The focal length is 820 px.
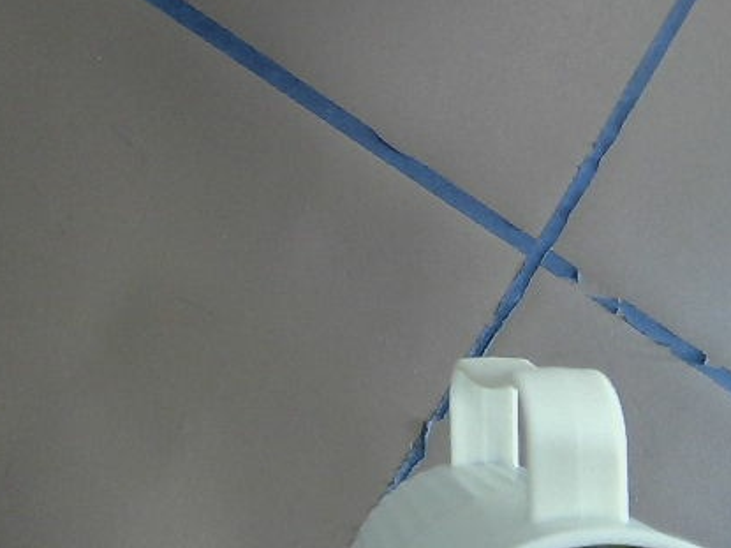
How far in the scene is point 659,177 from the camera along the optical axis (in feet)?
1.49

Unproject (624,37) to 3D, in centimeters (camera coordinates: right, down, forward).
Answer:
(13.4, -12.2, 43.8)

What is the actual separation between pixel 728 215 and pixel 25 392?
384mm

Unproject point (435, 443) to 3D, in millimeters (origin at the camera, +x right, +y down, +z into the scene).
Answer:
(37, 90, 438)

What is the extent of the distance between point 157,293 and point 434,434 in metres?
0.16

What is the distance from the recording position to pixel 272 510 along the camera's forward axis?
16.37 inches

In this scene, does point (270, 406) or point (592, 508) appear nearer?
point (592, 508)

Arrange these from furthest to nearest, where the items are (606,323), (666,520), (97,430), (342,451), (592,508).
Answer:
(666,520)
(606,323)
(342,451)
(97,430)
(592,508)

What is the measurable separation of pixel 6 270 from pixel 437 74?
0.23 meters

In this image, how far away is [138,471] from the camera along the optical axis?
0.39 m

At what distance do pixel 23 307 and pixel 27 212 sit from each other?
0.143ft

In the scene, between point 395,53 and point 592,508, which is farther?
point 395,53

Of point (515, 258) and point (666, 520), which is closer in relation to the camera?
point (515, 258)

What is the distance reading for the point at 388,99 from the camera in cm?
40.5

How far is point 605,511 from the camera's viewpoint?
0.18 m

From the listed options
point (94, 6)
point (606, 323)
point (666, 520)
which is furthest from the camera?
point (666, 520)

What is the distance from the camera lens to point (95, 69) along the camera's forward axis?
36.4 centimetres

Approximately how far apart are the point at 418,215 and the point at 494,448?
0.20 m

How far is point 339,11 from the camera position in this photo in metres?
0.39

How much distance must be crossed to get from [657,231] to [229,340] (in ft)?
0.79

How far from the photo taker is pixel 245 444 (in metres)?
0.41

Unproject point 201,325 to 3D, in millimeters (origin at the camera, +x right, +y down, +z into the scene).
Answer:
(-79, 25, 392)

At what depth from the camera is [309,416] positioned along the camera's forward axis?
415 millimetres
